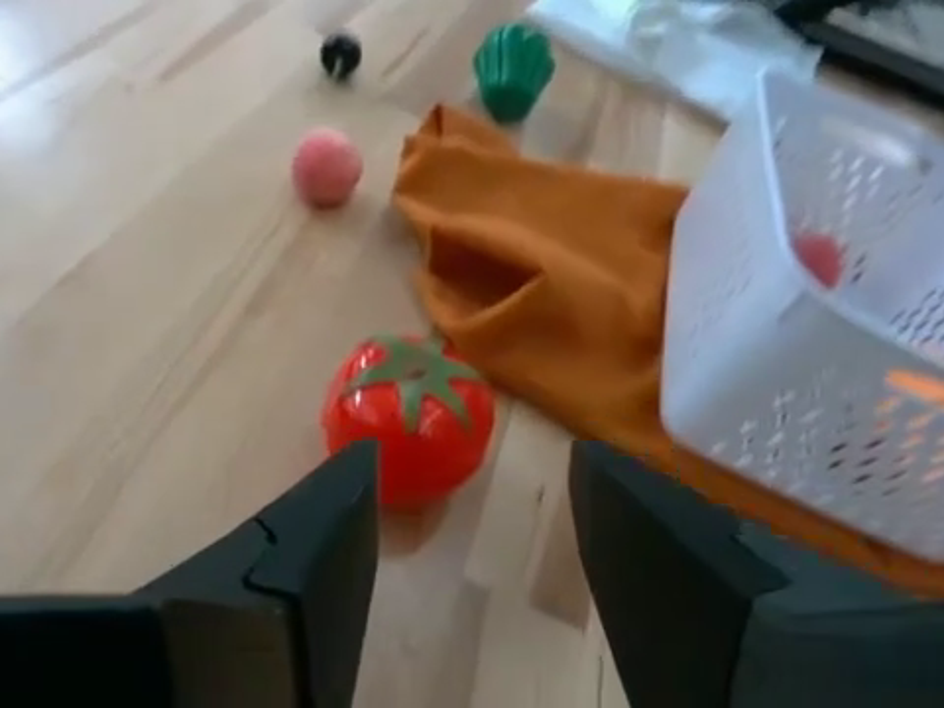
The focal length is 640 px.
Suppose the red tomato near x=408, y=417 is to be moved into the tupperware near x=868, y=374's column of the photo. Is the needed shift toward the right?
(A) no
(B) yes

(B)

Someone behind the camera is looking at the red tomato near x=408, y=417. Which way should they turn their head to see the tupperware near x=868, y=374, right or left?
(A) left
(B) right

(B)

